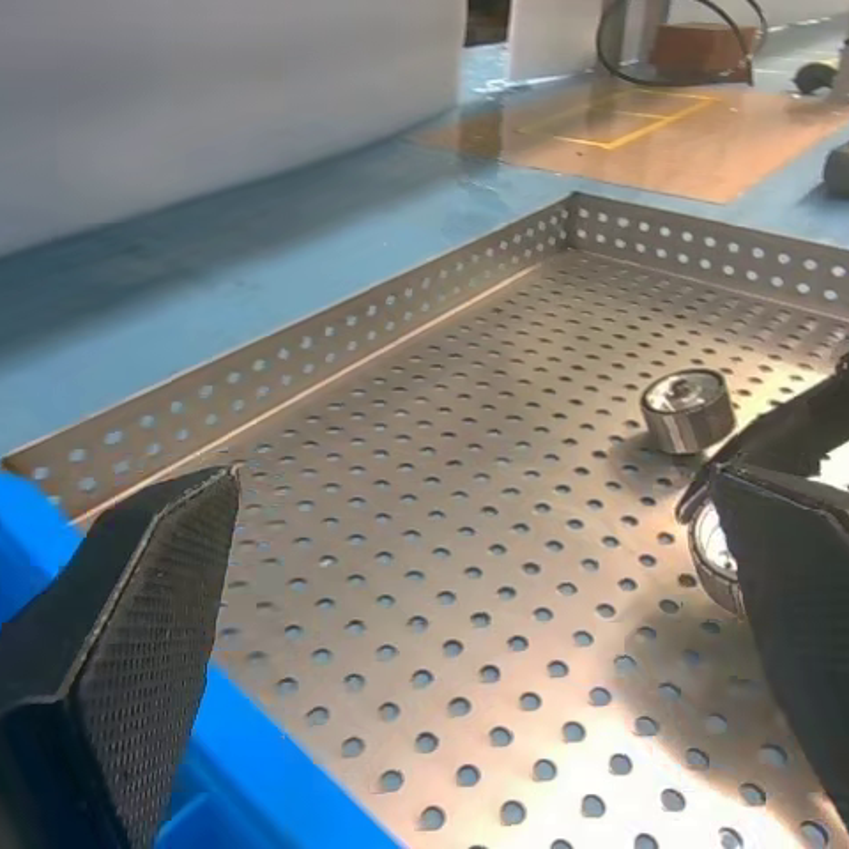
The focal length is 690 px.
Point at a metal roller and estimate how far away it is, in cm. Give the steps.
Position in the image: (687, 405)
Opposite edges: (648, 425), (729, 398)
Span in the image = sqrt((729 - 648)^2 + (425 - 398)^2) = 85 px
Actual span ≈ 3.3 cm
Distance from the camera = focal length * actual span / span in the image = 690 * 3.3 / 85 = 26.8 cm
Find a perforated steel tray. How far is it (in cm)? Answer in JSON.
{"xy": [471, 611], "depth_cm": 23.2}
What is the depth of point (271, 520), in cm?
27.3
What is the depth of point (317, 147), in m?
0.690
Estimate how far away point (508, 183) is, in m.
0.614
